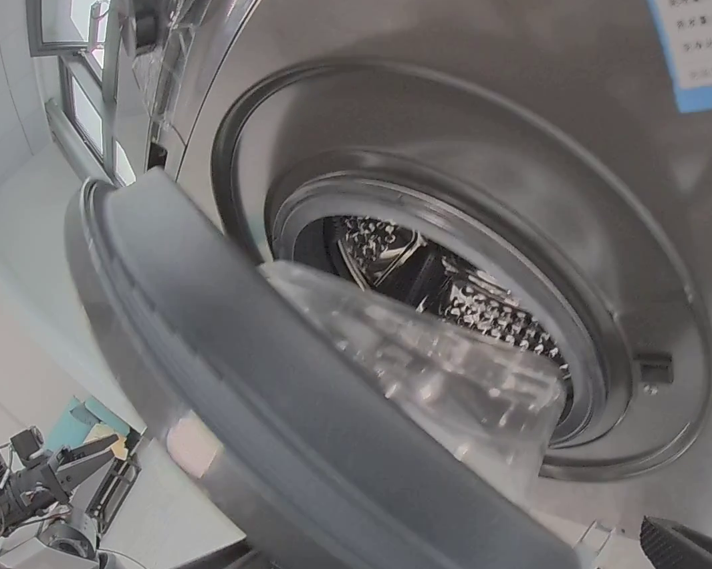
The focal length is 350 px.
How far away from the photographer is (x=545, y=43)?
0.09 meters

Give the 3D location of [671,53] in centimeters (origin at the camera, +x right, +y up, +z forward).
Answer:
(7.5, 6.8, 6.0)

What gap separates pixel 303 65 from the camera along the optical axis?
155mm

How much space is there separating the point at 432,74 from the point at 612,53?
0.206 ft

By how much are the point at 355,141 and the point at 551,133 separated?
0.323 feet

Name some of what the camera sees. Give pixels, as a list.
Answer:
- perforated metal drum (416, 276)

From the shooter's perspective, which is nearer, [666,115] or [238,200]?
[666,115]

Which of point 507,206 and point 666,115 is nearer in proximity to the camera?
point 666,115

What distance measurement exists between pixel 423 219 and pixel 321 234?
180 mm

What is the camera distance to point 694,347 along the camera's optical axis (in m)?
0.10

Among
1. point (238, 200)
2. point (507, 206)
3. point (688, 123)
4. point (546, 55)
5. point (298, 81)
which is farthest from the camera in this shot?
point (238, 200)

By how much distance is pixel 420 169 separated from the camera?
0.530 ft

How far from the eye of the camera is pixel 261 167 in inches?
9.82

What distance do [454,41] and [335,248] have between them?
0.963 ft

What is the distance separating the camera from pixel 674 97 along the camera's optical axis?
0.07 metres

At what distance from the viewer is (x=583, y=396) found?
0.19 meters

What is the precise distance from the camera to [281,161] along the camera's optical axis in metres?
0.23

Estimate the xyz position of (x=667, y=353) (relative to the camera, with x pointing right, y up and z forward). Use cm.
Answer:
(14.5, -2.8, 11.9)
